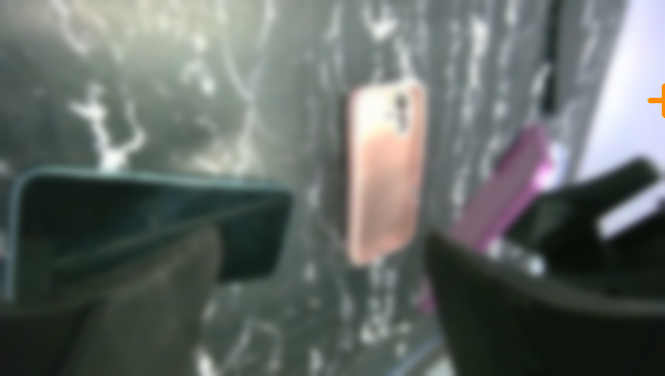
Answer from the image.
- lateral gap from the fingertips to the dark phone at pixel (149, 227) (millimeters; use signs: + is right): -93
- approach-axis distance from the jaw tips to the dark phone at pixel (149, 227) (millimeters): 19
